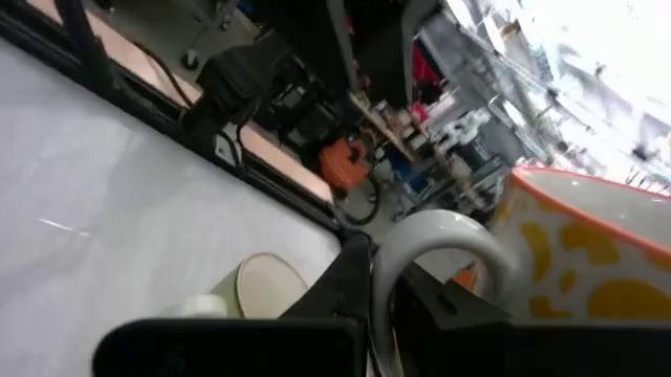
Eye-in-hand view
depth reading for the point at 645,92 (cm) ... 335.0
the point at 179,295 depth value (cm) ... 35.3
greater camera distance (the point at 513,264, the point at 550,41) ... point at 550,41
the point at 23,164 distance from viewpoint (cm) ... 30.8
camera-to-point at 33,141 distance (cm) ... 32.7
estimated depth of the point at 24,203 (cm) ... 28.9
